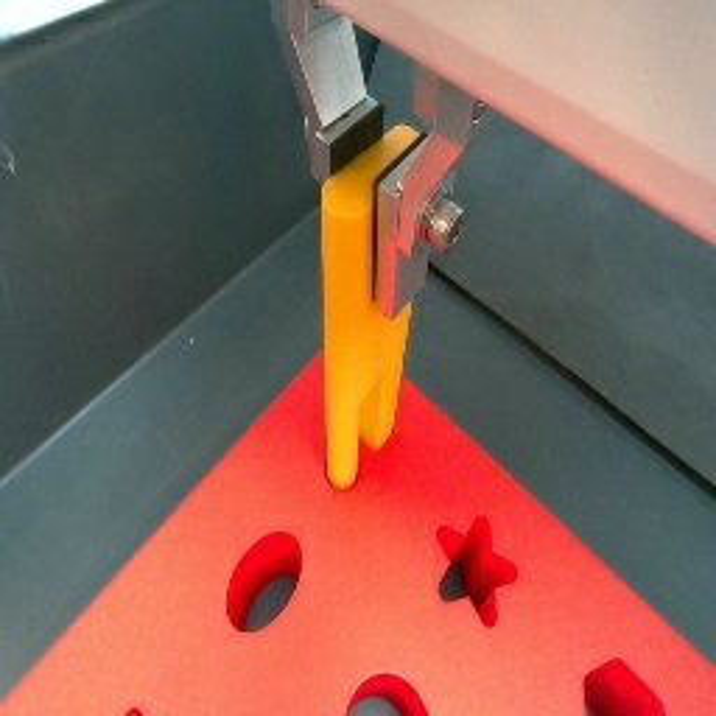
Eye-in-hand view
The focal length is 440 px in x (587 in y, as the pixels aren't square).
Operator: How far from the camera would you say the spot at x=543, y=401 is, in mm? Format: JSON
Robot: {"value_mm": 304}
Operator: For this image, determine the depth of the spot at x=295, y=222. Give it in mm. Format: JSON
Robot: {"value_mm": 379}
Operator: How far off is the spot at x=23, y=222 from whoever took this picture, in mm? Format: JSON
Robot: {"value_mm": 233}
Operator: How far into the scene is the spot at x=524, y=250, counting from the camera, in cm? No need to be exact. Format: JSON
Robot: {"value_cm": 32}
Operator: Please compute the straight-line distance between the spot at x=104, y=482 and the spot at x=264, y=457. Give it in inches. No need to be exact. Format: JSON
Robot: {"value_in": 5}
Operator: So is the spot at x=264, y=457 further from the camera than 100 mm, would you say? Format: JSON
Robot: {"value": true}
